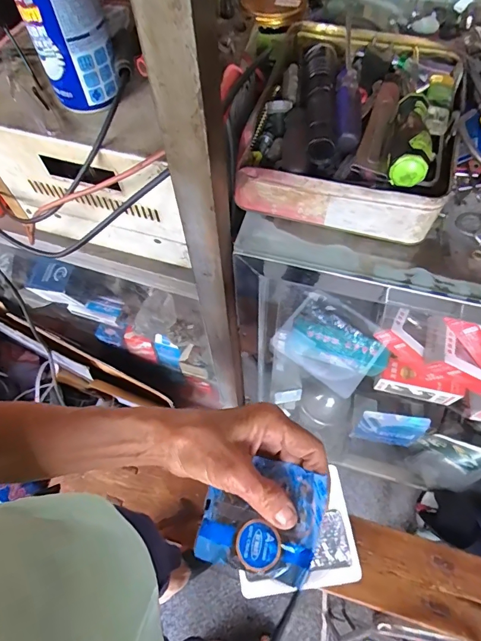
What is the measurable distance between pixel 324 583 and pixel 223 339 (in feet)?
1.675

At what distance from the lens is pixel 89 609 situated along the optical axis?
0.307 m

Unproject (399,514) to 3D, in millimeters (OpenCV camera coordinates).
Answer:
(466, 568, 1160)

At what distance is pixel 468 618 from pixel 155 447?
0.787 meters

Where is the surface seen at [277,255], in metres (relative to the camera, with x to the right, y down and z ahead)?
(0.036, -0.064, 0.393)

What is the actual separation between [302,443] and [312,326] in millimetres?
720

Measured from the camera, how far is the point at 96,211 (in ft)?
1.479

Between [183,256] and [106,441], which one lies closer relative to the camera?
[106,441]

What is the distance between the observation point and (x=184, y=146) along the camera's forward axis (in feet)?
0.974

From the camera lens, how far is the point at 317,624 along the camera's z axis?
1.060m

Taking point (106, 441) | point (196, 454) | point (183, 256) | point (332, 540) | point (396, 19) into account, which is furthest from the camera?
point (332, 540)

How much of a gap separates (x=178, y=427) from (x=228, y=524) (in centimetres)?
8.1

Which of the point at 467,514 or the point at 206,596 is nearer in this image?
the point at 467,514

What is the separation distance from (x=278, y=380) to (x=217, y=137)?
523 millimetres

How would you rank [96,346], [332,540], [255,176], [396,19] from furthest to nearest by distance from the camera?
[96,346] → [332,540] → [396,19] → [255,176]

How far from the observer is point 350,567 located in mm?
738

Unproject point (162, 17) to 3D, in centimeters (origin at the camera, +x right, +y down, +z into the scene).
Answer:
(-4.5, -17.4, 22.9)

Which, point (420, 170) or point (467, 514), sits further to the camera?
point (467, 514)

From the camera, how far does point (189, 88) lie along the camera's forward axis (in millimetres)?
255

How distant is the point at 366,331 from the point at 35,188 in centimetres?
76.2

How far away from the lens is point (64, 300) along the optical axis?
73.6 cm

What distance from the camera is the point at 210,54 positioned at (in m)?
0.257

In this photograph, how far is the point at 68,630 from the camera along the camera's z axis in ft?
0.915
